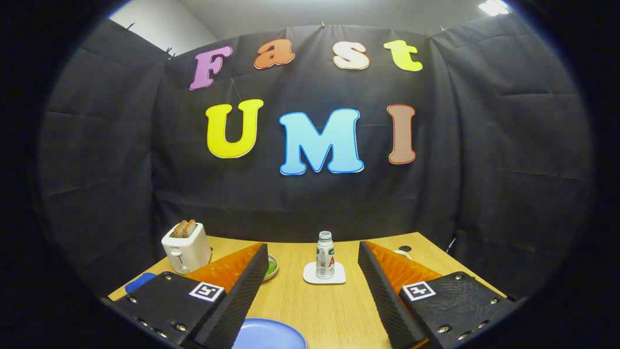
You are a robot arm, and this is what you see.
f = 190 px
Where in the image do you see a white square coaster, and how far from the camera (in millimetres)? (311, 276), 562 mm
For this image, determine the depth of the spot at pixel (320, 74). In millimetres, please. 821
